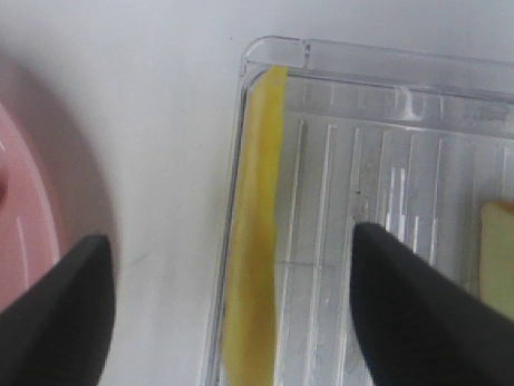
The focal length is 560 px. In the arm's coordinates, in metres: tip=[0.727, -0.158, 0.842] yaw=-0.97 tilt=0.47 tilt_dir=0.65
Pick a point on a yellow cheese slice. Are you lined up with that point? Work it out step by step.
Yellow cheese slice: at (255, 244)
Going straight down, the gripper lands at: (224, 250)
Error right in the image ~ 0.009 m
Error up in the image ~ 0.002 m
Image right, in the arm's axes = (cos(yaw), sin(yaw)) = (cos(-0.97), sin(-0.97)) = (0.565, -0.825)
Image up, in the arm's axes = (-sin(yaw), cos(yaw)) = (0.825, 0.565)
Move = error right * image right + error up * image up = 0.009 * (0.565, -0.825) + 0.002 * (0.825, 0.565) = (0.007, -0.006) m
New position = tip + move = (0.727, -0.158) + (0.007, -0.006) = (0.734, -0.164) m
Length of the move = sqrt(0.007**2 + (-0.006)**2) = 0.009 m
Lined up (within 0.02 m)? 0.009 < 0.02, so yes
